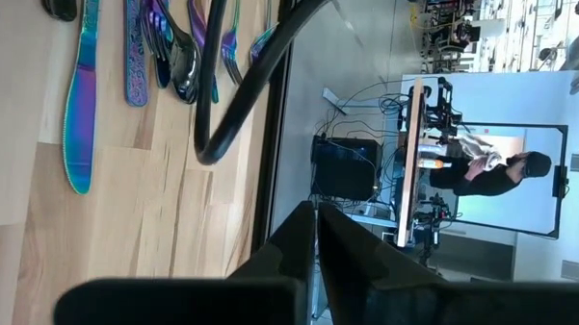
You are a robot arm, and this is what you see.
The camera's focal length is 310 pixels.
(1) please estimate depth for the spot at pixel 311,50
(in meters) Just the number.
Solution: 2.27
(2) i need the depth for the spot at pixel 324,142
(in meters) Just the number.
Solution: 2.53
(3) I want to know how far the spot at pixel 274,14 is from the camera. (in meters) Just the number.
Solution: 0.43
(4) Taking 2m as the threshold, is the spot at pixel 393,122 beyond it from the camera?
Solution: Yes
